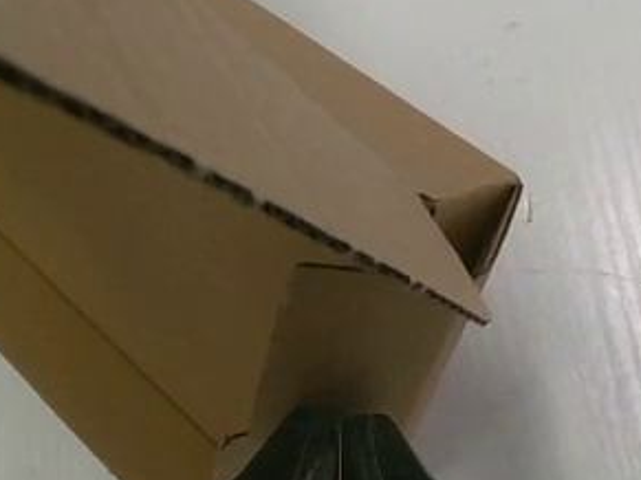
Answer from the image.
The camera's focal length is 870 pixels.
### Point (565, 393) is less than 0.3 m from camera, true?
Yep.

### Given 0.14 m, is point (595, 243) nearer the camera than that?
Nope.

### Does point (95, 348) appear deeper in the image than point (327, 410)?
Yep.

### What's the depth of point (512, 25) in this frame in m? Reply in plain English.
Point (512, 25) sits about 0.276 m away.

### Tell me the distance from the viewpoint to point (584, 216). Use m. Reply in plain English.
The depth is 0.244 m.

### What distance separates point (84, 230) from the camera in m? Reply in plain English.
The camera is 0.252 m from point (84, 230).

